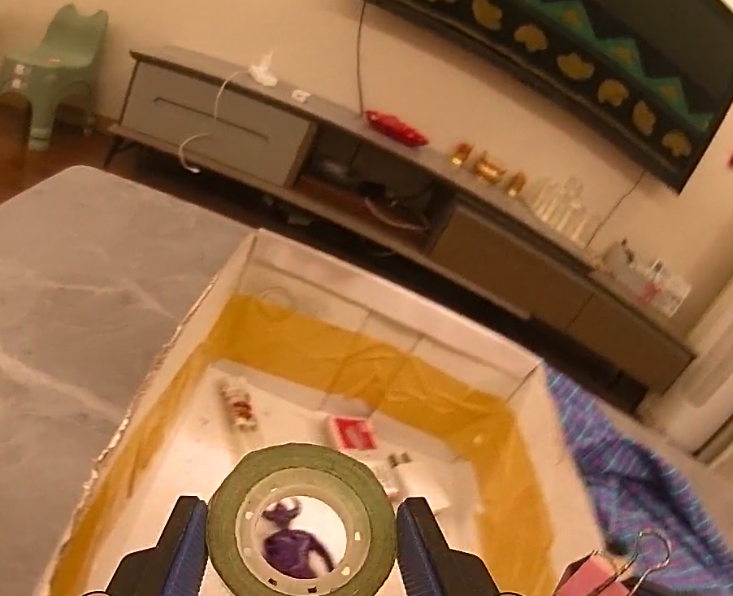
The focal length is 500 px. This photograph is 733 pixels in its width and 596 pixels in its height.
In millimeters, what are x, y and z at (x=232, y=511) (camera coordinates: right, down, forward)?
(-32, 51, 110)

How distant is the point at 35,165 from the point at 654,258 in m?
2.423

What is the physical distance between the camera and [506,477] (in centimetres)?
32.2

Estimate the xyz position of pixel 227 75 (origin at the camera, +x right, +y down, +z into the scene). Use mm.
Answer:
(-414, -725, 1451)

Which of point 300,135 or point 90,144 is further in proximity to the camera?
point 90,144

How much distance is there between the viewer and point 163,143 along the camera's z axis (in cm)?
148.7

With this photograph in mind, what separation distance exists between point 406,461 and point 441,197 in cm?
140.5

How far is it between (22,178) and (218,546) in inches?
66.50

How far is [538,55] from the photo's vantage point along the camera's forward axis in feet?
4.947

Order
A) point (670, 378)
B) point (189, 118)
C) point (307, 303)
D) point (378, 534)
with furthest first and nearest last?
point (670, 378) → point (189, 118) → point (307, 303) → point (378, 534)

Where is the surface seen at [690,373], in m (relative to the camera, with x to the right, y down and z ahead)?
(1.354, 0.246, 1.753)

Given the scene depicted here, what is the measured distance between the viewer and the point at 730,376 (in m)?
1.631

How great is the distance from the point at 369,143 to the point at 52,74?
110.8 centimetres

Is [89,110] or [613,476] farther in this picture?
[89,110]

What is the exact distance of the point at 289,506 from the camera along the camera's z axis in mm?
281

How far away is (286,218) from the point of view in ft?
5.852

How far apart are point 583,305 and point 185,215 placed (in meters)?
1.458

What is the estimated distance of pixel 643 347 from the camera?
169.7cm

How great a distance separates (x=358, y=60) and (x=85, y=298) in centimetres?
155.9

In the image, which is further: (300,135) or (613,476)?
(300,135)

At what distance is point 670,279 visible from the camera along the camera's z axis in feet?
6.109

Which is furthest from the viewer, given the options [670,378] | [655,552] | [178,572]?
[670,378]

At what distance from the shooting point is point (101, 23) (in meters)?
1.495
